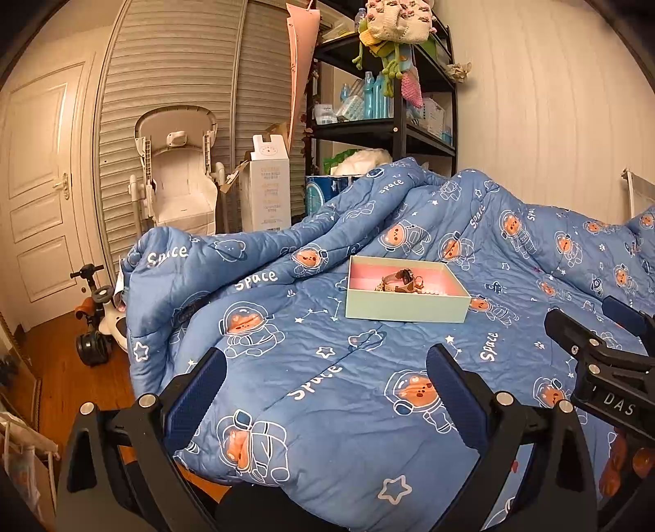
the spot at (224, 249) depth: 371 millimetres
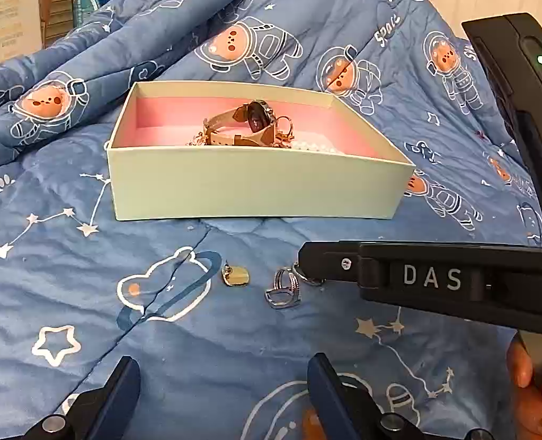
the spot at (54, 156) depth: 218 millimetres
